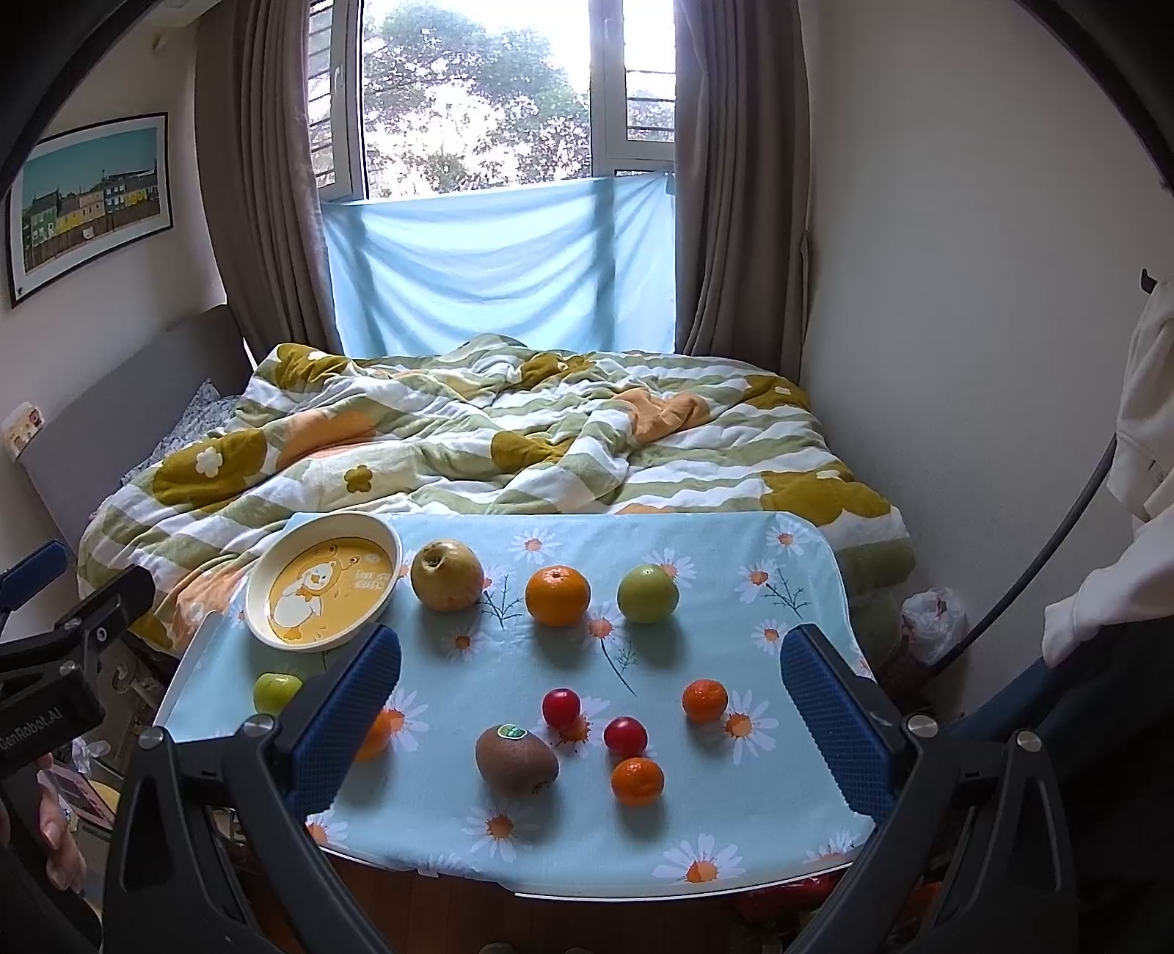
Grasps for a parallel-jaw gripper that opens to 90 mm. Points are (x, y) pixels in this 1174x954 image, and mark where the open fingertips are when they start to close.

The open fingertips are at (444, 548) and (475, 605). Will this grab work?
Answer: Yes

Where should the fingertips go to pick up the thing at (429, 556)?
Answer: [[404, 595], [488, 561]]

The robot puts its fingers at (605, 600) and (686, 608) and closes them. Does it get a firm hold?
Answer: Yes

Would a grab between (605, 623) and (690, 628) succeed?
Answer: No

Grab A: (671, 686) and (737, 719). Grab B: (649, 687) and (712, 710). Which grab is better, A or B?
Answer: A

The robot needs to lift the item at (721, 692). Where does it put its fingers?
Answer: [[670, 695], [734, 718]]

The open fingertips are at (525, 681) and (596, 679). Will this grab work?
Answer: No

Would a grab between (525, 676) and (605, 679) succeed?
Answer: No

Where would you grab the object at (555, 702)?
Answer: [[531, 719], [593, 709]]

